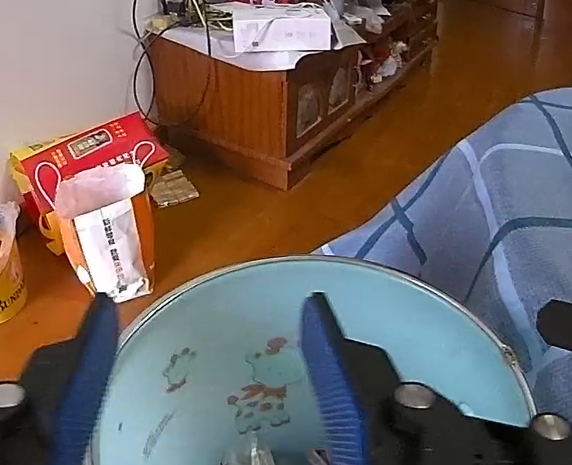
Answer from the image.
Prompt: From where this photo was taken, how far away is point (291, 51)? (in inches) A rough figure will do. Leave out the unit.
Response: 43

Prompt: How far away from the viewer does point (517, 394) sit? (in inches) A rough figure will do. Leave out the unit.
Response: 9

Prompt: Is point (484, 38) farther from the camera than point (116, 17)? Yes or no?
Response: Yes

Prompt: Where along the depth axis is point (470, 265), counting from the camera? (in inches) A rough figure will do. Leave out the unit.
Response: 13

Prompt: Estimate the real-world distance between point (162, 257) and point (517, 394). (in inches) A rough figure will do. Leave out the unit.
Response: 40

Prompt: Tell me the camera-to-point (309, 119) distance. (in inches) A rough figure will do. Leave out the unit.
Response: 53

